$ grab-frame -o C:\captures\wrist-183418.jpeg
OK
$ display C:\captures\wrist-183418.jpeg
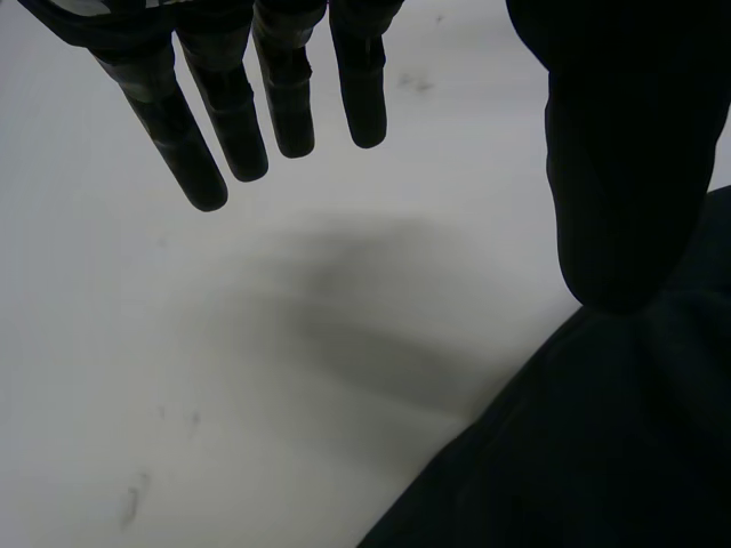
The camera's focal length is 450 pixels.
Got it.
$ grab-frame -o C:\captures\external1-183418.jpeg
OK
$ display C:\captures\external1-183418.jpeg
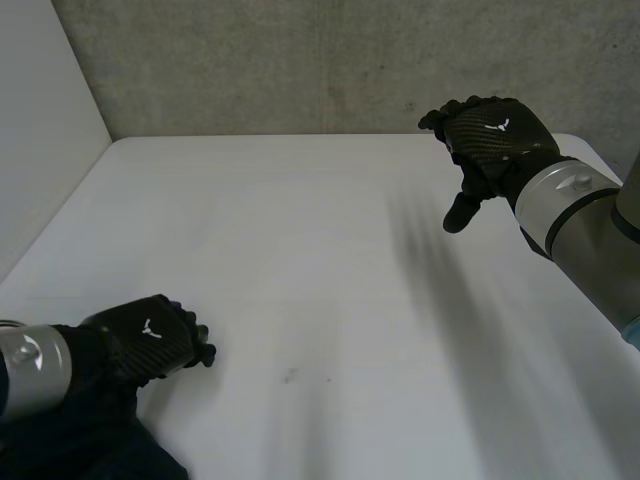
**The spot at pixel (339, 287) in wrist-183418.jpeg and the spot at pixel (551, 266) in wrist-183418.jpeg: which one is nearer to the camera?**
The spot at pixel (551, 266) in wrist-183418.jpeg

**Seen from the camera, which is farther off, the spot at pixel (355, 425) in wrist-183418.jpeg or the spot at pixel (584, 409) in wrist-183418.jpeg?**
The spot at pixel (355, 425) in wrist-183418.jpeg

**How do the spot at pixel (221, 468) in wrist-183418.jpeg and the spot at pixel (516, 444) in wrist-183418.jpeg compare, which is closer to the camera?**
The spot at pixel (516, 444) in wrist-183418.jpeg

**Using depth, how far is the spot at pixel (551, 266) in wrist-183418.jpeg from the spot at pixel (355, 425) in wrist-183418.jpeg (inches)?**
4.9 inches

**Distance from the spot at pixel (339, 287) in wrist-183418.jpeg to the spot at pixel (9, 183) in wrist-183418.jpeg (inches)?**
15.0 inches

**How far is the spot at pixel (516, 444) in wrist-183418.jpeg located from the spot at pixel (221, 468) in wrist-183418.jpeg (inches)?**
6.0 inches

